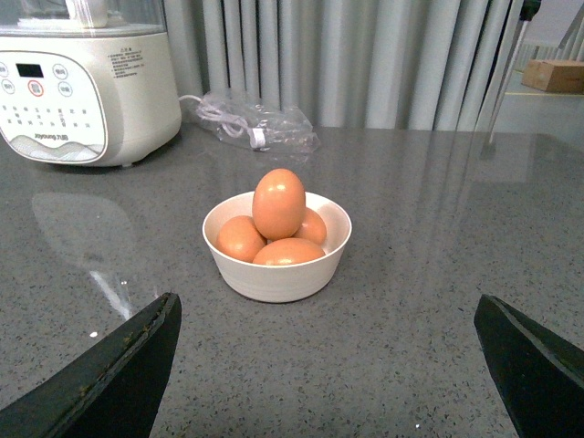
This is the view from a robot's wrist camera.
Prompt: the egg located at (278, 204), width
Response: 4.1cm

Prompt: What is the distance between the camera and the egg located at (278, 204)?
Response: 27.4cm

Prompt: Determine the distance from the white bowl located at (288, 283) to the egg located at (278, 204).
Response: 5.9cm

